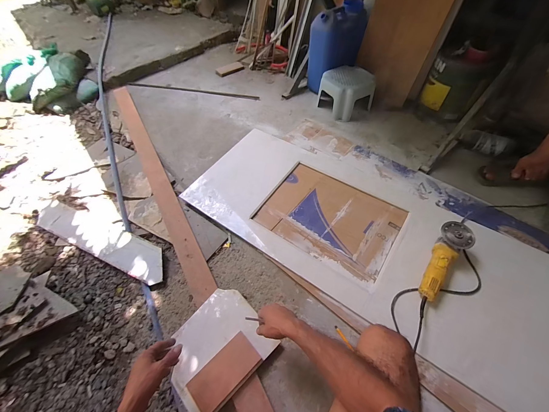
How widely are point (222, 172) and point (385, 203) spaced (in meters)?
0.760

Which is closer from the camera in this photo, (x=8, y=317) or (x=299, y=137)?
(x=8, y=317)

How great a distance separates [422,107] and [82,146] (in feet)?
6.524

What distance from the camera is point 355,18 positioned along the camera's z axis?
4.240ft

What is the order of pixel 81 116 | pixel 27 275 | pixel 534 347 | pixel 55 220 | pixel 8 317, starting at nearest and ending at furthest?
pixel 534 347
pixel 8 317
pixel 27 275
pixel 55 220
pixel 81 116

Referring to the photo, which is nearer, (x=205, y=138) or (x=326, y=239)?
(x=326, y=239)

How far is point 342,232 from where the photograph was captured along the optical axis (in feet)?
3.189

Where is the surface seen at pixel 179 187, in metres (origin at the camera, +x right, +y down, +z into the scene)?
(-0.469, -0.092, 1.192)

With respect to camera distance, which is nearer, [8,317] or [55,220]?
[8,317]

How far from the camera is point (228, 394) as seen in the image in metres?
0.661

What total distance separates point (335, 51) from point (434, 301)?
1313mm

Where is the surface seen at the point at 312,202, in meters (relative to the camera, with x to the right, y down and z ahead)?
(0.166, -0.015, 1.059)

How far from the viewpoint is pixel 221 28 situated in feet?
7.019

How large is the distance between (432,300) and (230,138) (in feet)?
3.808

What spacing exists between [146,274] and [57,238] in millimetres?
507

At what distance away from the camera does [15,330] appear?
0.771m

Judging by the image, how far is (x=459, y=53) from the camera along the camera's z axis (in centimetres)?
116.7

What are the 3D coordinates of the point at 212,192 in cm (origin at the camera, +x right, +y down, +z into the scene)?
(-28.7, -6.4, 111.8)

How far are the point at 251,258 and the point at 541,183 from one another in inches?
49.22

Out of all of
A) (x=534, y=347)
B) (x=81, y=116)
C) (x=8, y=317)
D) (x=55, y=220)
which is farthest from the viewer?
(x=81, y=116)

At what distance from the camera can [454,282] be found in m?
0.818

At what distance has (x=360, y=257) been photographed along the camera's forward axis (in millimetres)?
905

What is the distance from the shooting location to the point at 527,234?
3.006 feet
